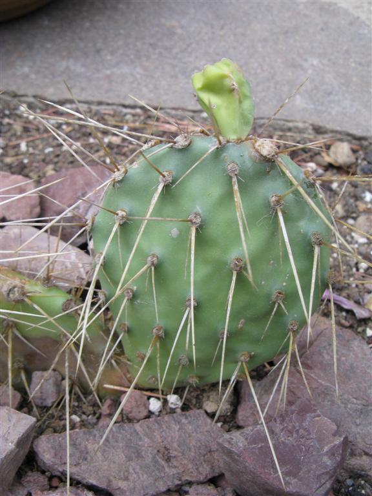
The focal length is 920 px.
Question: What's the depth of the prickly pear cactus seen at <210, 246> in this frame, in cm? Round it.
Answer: 37 cm.

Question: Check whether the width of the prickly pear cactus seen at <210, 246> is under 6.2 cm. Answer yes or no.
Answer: No.

